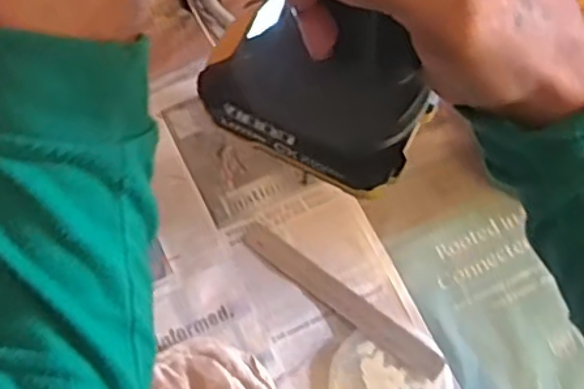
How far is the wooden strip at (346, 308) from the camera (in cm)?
74.3
